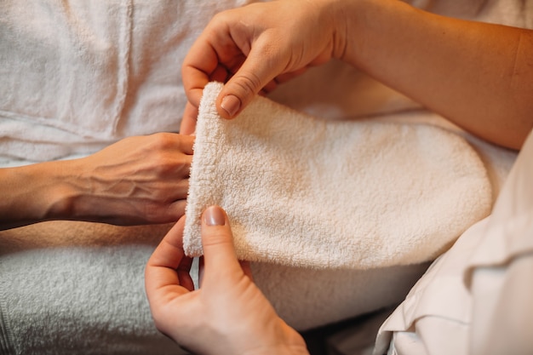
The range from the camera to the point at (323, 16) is 0.432 m.
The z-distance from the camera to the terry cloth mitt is 0.440 m.
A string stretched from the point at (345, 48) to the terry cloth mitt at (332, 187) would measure 0.123 m.
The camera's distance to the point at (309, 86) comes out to 0.507 m.
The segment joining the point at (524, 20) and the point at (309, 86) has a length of 0.209 m.
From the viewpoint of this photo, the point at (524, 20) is 0.496 m away.
